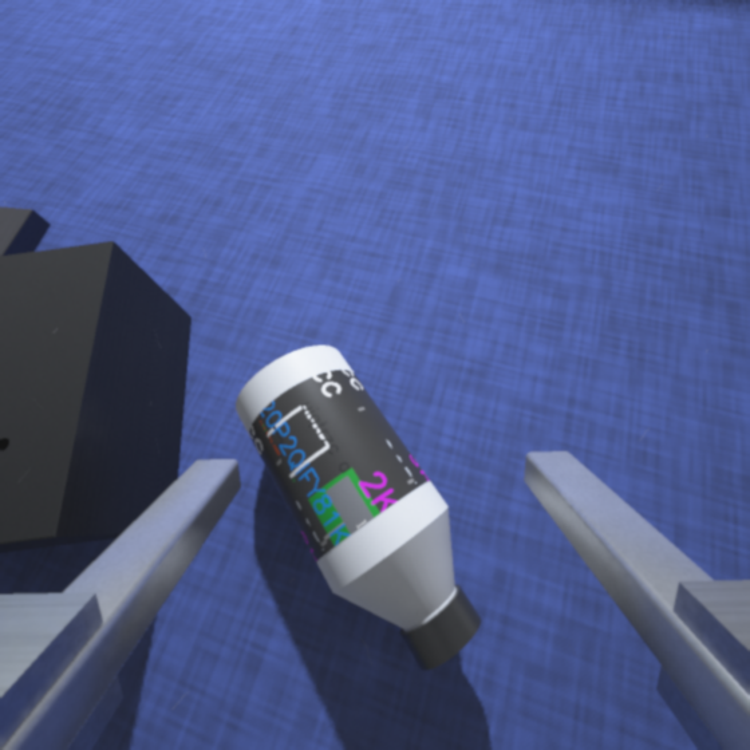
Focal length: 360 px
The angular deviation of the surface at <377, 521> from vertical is 86°.
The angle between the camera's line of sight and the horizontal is 68°.
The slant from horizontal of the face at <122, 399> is 90°.
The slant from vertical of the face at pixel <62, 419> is 90°.
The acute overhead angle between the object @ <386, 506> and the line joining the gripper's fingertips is 57°.
